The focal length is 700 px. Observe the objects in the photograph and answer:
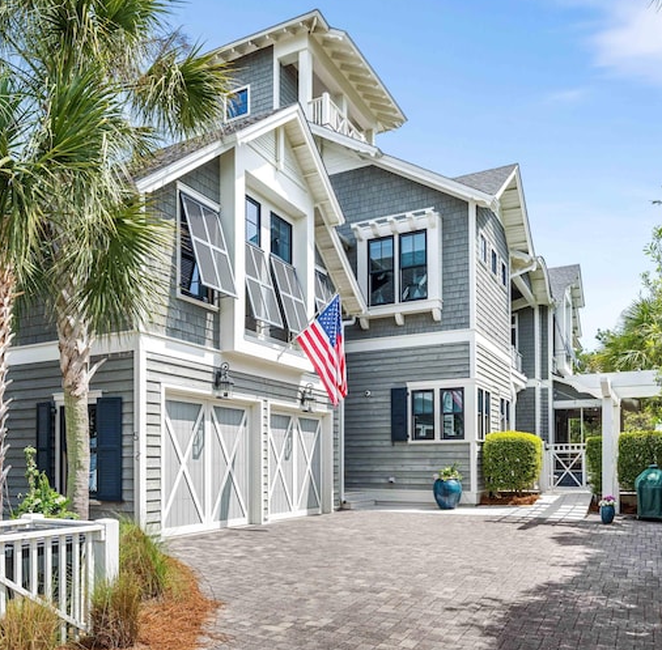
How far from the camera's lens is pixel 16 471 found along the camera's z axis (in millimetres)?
10849

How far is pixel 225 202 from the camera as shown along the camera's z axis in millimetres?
11645

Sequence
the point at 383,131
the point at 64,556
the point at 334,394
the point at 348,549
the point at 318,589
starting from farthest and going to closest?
the point at 383,131, the point at 334,394, the point at 348,549, the point at 318,589, the point at 64,556

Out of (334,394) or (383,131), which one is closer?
(334,394)

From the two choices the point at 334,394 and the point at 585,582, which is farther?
the point at 334,394

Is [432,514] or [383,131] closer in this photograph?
[432,514]

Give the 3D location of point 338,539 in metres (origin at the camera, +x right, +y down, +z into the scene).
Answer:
(0.11, 3.23, 10.47)

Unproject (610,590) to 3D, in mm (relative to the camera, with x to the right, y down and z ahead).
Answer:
(2804, 2668, 7039)

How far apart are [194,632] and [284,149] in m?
9.63

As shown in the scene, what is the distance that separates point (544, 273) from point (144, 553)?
19.3m

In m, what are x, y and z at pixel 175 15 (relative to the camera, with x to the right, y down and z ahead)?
(-1.77, -3.53, 7.93)

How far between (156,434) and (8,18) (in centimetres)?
556

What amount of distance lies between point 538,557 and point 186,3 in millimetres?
7962

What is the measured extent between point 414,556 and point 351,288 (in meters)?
7.89

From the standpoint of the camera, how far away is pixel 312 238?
45.9 ft

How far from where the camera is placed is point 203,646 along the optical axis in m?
5.12

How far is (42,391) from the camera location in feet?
35.6

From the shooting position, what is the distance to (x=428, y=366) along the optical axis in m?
16.8

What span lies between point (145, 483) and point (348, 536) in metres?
3.25

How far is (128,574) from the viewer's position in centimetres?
568

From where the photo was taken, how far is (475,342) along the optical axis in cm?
1644

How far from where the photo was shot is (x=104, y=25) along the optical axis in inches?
288

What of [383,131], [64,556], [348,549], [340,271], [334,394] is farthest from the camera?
[383,131]
